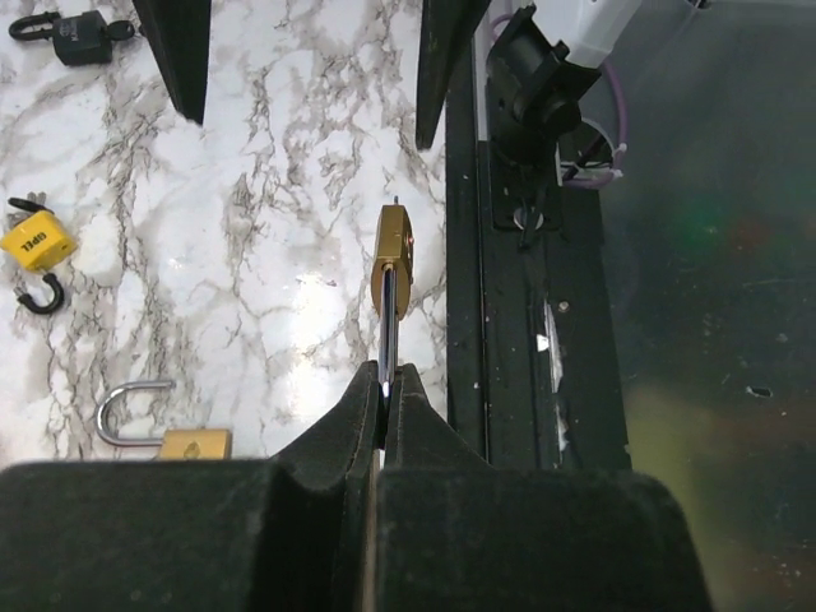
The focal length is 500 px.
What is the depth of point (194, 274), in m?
0.465
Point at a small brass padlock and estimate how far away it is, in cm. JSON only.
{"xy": [182, 445], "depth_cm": 39.8}
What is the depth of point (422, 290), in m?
0.476
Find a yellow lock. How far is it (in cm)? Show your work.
Position in the image: (38, 241)
Edge pixels: (17, 260), (60, 226)
Apparent size = √((60 − 17)² + (260 − 226)²) = 55 px
Physical size ≈ 4.5 cm
Distance from the camera = focal length × physical size ÷ apparent size = 500 × 4.5 ÷ 55 = 40.9 cm
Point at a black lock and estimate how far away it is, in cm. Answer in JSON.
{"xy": [83, 38], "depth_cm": 52.4}
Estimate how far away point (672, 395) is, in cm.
45.6
